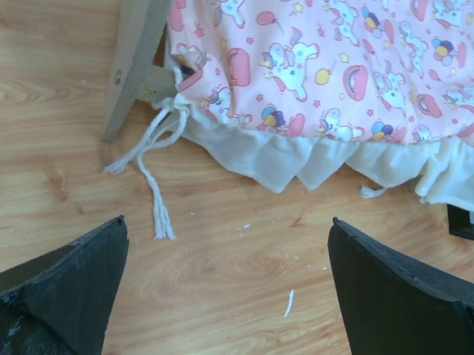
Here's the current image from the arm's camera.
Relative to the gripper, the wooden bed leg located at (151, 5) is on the left.
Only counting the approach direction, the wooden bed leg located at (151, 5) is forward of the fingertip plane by 130 millimeters.
